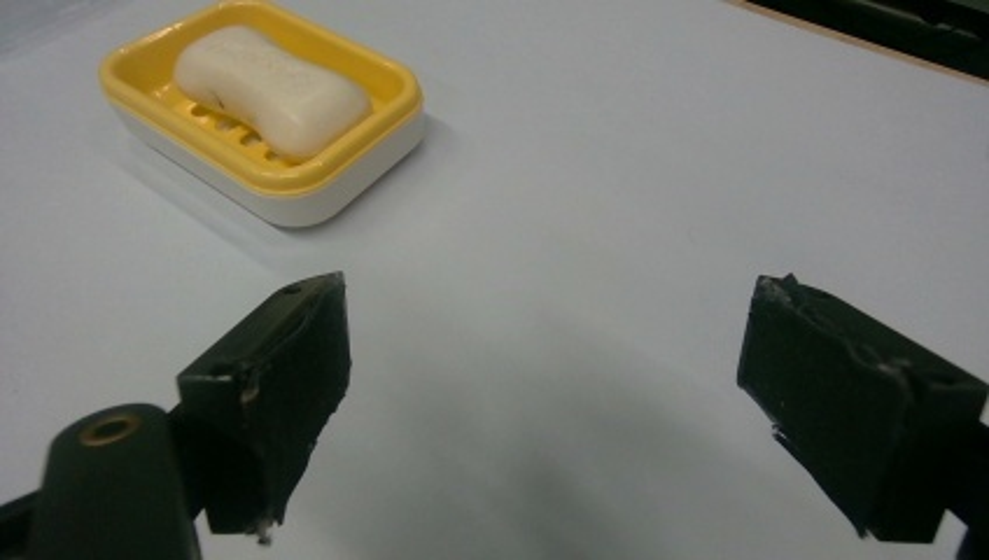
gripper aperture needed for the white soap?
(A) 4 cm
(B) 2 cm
(A)

